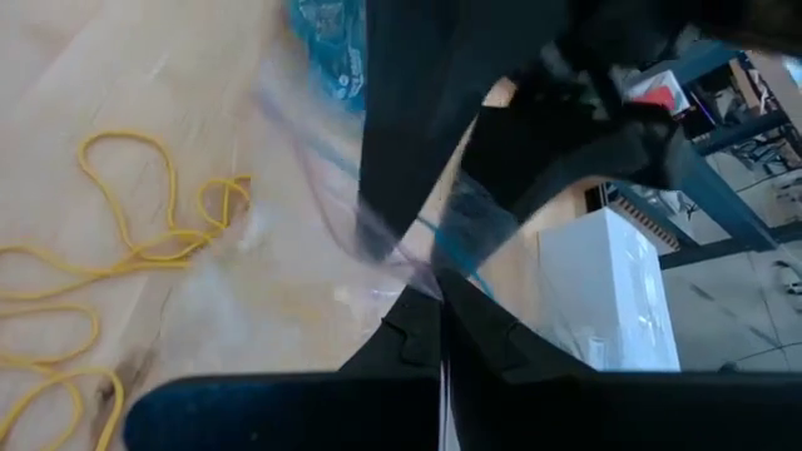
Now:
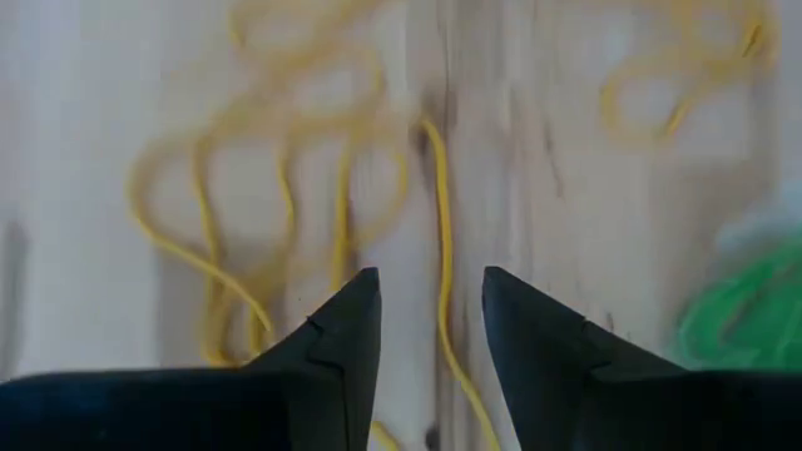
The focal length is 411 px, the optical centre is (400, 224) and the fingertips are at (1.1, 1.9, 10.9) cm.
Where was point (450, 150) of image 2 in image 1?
[125, 406]
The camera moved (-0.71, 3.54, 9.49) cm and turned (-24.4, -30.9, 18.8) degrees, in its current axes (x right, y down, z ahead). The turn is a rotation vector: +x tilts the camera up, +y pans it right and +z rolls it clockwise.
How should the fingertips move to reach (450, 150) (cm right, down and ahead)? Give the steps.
Match in image 1: (125, 406)
Lens distortion: small
Without the rotation = (125, 406) rotated by (24.4, 30.9, -18.8) degrees = (419, 236)
Parallax in y = 236 - 150 = 86 px
Pixels from centre = 236 - 224 = 12 px
Depth = (focal length * move down - pixels from centre * move ahead) / parallax = (411 * 3.54 - 12 * 9.49) / 86 = (1454.94 - 113.88) / 86 = 1341.06 / 86 = 15.6 cm
Right of the camera = (x - centre x) * depth / focal length = (450 - 400) * 15.6 / 411 = 1.9 cm
Down from the camera = (y - centre y) * depth / focal length = (150 - 224) * 15.6 / 411 = -2.8 cm
From the fingertips = (right, down, depth) - fingertips = (1.9, -2.8, 15.6) - (1.1, 1.9, 10.9) = (0.8, -4.7, 4.7) cm
Between the fingers? no
